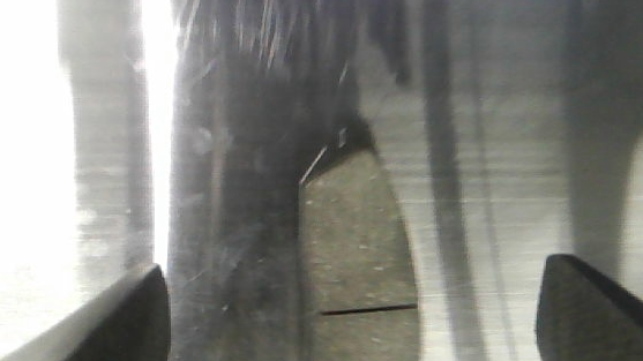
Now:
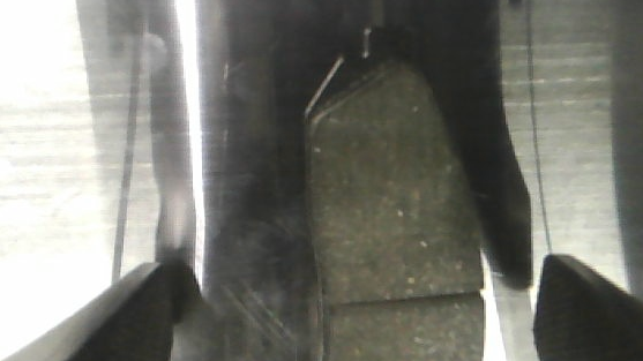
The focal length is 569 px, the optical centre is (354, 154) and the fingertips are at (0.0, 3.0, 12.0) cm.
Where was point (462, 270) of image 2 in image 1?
[405, 288]
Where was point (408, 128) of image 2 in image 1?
[368, 189]
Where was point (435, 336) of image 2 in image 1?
[387, 337]
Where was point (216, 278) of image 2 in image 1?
[231, 299]
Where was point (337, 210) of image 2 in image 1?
[321, 244]
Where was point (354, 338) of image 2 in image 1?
[331, 337]
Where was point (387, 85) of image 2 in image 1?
[355, 163]
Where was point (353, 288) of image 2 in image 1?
[330, 300]
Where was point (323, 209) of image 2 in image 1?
[312, 243]
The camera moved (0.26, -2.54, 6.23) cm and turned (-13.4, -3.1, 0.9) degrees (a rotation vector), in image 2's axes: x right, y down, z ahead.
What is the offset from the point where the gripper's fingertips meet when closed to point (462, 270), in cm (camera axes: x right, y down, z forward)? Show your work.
Same point in image 1: (405, 288)
Lens distortion: small
Corrected for the turn = (405, 288) rotated by (13.4, 3.1, -0.9) degrees = (436, 152)
Parallax in y = 152 - 270 = -118 px
Pixels from centre = 152 - 154 = -2 px
Depth = (focal length * move down - pixels from centre * move ahead) / parallax = (569 * (-2.54) - (-2) * 6.23) / (-118) = (-1445.26 - (-12.46)) / (-118) = -1432.8 / (-118) = 12.1 cm
Right of the camera = (x - centre x) * depth / focal length = (462 - 354) * 12.1 / 569 = 2.3 cm
Down from the camera = (y - centre y) * depth / focal length = (270 - 154) * 12.1 / 569 = 2.5 cm
From the fingertips = (right, down, depth) - fingertips = (2.3, 2.5, 12.1) - (0.0, 3.0, 12.0) = (2.3, -0.5, 0.1) cm
Is that point where the fingertips would close? maybe
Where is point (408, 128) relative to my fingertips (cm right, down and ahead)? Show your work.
Same point in image 1: (368, 189)
Lens distortion: small
Corrected for the turn = (368, 189) rotated by (13.4, 3.1, -0.9) degrees = (399, 54)
Parallax in y = 54 - 128 = -74 px
Pixels from centre = 54 - 154 = -100 px
Depth = (focal length * move down - pixels from centre * move ahead) / parallax = (569 * (-2.54) - (-100) * 6.23) / (-74) = (-1445.26 - (-623)) / (-74) = -822.26 / (-74) = 11.1 cm
Right of the camera = (x - centre x) * depth / focal length = (408 - 354) * 11.1 / 569 = 1.1 cm
Down from the camera = (y - centre y) * depth / focal length = (128 - 154) * 11.1 / 569 = -0.5 cm
From the fingertips = (right, down, depth) - fingertips = (1.1, -0.5, 11.1) - (0.0, 3.0, 12.0) = (1.1, -3.5, -0.9) cm
Is that point where the fingertips would close? no
